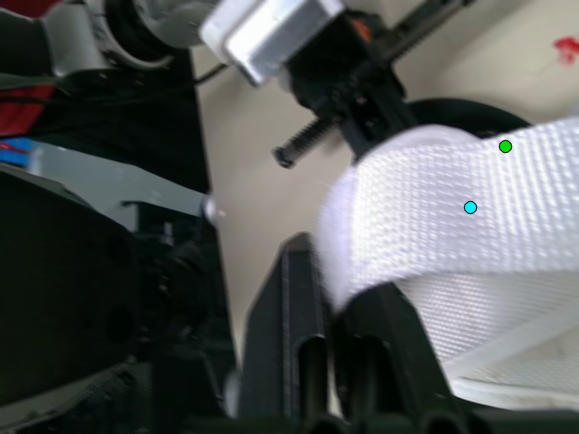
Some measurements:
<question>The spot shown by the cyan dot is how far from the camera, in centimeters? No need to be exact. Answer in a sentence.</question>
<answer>It's 6 cm away.</answer>
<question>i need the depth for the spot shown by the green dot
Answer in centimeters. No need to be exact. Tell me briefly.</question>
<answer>Roughly 6 cm.</answer>
